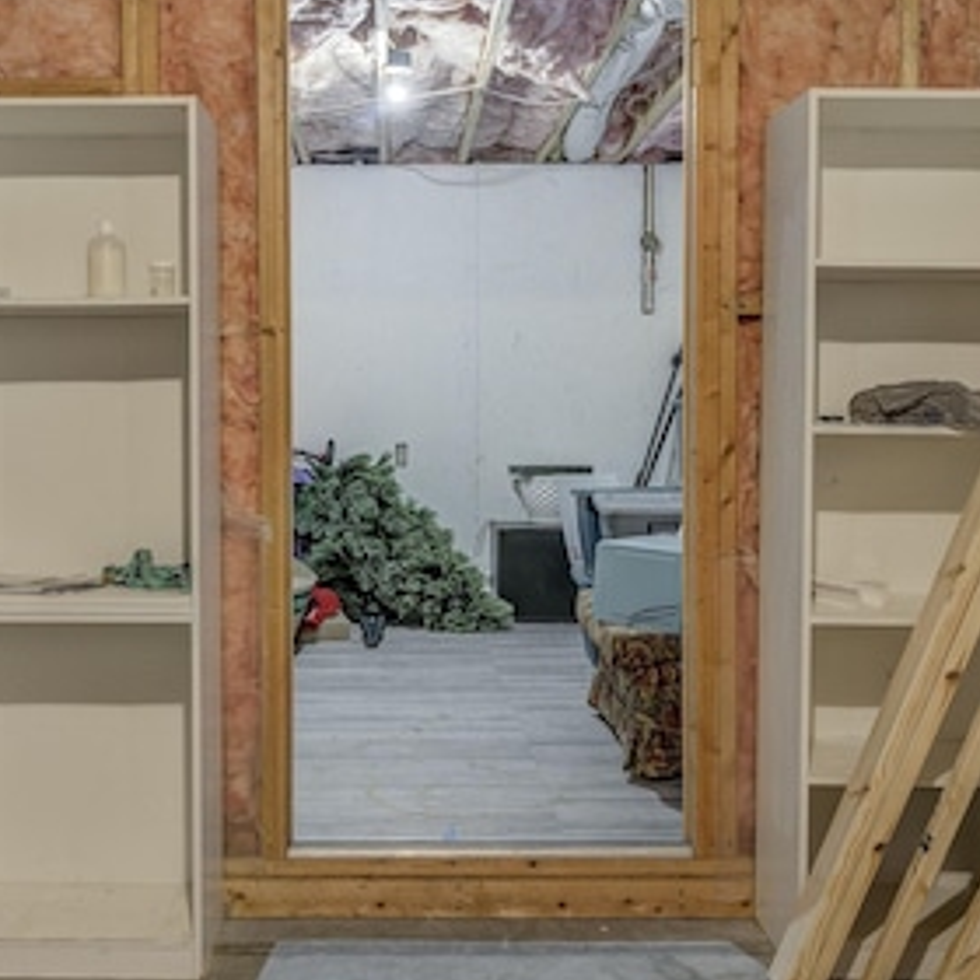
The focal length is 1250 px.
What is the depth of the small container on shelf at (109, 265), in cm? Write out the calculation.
Opposite edges: (107, 221), (107, 299)
Physical span ≈ 16.2 cm
Span in the image = 299 − 221 = 78 px
Distance = focal length × physical span ÷ span in the image = 1250 × 16.2 ÷ 78 = 259.6 cm
